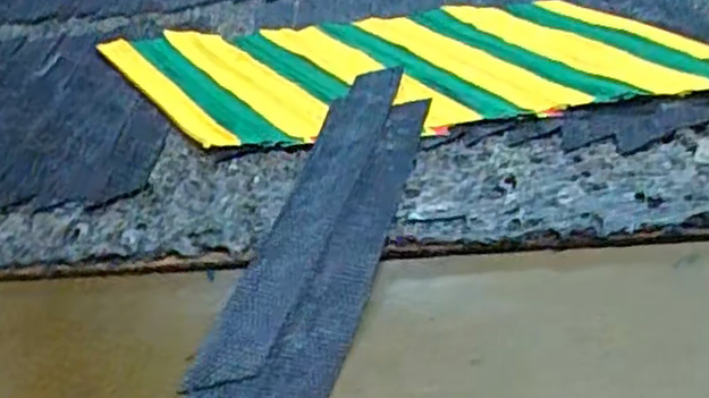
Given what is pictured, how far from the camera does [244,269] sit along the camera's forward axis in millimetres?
356

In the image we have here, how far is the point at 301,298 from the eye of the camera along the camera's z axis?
0.337 metres

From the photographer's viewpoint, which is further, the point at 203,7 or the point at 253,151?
the point at 203,7

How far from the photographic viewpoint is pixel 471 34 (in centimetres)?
50.8

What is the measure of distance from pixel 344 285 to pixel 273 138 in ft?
0.369

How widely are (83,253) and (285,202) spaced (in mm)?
91

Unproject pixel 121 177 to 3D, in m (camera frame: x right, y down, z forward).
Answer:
(-0.115, -0.011, 0.413)

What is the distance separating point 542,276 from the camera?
1.094 feet

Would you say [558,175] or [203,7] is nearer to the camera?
[558,175]

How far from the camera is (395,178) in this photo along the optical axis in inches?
15.14

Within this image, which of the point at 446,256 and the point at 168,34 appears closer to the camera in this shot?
the point at 446,256

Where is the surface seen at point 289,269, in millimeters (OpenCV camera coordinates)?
(-27, 29, 349)

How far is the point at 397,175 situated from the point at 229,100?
13.0cm

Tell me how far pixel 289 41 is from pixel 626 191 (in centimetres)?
25.5

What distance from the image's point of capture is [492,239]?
1.156ft

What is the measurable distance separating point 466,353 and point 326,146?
0.481 ft

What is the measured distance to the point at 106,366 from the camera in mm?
318

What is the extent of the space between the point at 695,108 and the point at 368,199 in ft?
0.574

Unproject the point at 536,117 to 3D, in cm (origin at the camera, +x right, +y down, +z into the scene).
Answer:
(9.2, -4.1, 41.3)

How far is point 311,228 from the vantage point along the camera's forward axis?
36.3cm

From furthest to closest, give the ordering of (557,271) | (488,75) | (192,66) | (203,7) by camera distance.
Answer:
(203,7), (192,66), (488,75), (557,271)

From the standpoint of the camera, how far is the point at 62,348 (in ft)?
1.066

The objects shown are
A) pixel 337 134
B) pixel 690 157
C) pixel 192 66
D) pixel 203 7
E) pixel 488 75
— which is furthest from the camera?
pixel 203 7
